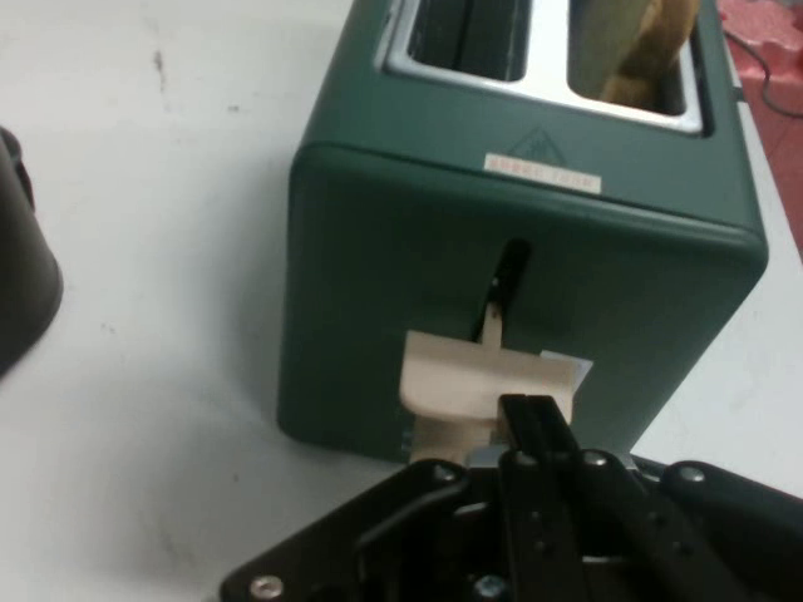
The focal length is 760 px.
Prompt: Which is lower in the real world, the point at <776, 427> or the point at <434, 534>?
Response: The point at <776, 427>

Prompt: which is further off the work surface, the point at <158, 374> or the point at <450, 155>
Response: The point at <450, 155>

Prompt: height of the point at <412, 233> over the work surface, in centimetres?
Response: Approximately 13.7 centimetres

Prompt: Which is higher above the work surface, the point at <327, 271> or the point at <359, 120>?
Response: The point at <359, 120>

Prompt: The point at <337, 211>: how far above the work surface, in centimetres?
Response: Approximately 13.9 centimetres

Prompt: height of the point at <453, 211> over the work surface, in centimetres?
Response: Approximately 14.7 centimetres

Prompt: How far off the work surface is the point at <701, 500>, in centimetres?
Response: Approximately 16.3 centimetres

